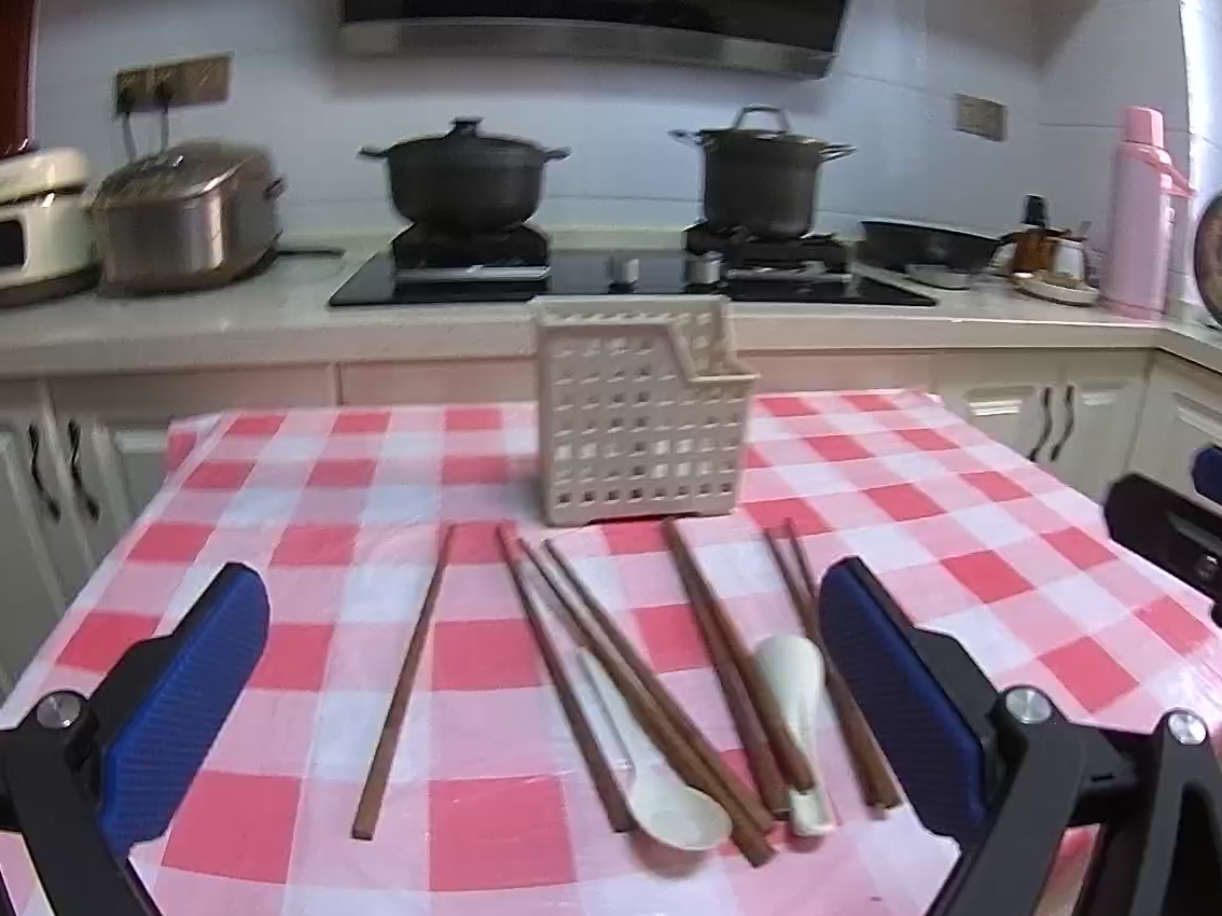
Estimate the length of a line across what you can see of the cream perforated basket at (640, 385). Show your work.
Actual size ≈ 14.6 cm
Edge pixels: (539, 412), (749, 401)
Size in pixels = √((749 - 539)² + (412 - 401)²) = 210 px
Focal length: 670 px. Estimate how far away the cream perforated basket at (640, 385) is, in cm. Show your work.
Distance = focal length · actual size / size in pixels = 670 · 14.6 / 210 = 46.6 cm
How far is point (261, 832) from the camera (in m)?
0.211
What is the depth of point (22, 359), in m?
0.616
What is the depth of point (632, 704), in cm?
29.4
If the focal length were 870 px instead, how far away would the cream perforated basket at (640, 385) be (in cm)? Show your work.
Distance = focal length · actual size / size in pixels = 870 · 14.6 / 210 = 60.5 cm
